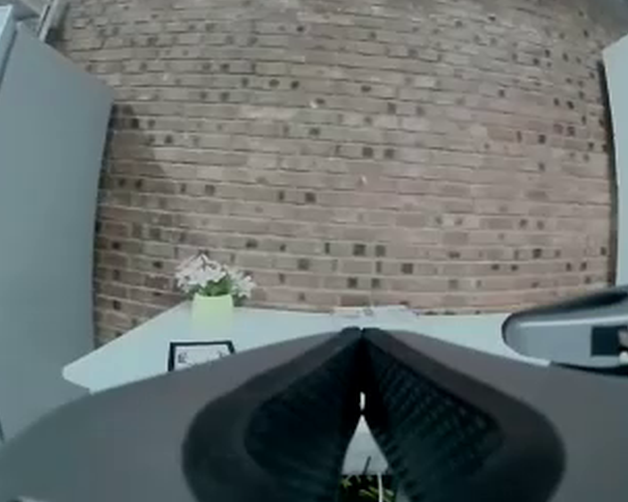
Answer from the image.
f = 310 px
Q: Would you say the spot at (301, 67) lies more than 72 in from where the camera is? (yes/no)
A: No
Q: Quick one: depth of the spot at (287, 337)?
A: 89.2 cm
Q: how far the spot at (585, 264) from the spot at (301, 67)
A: 143.4 cm
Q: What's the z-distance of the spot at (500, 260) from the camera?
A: 107.7 cm
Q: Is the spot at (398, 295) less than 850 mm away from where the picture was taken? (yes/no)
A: No
